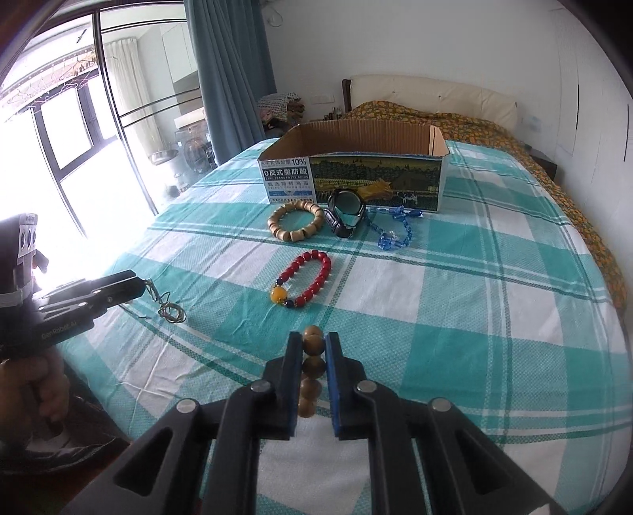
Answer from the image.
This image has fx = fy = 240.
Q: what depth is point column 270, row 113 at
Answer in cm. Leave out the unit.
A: 190.6
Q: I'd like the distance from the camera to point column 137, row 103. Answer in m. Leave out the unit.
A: 1.817
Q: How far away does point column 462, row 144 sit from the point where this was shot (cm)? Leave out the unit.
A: 55.5
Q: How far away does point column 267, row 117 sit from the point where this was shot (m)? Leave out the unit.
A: 1.894
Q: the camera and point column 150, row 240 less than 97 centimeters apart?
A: yes
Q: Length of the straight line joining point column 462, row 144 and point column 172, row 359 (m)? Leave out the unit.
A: 0.838
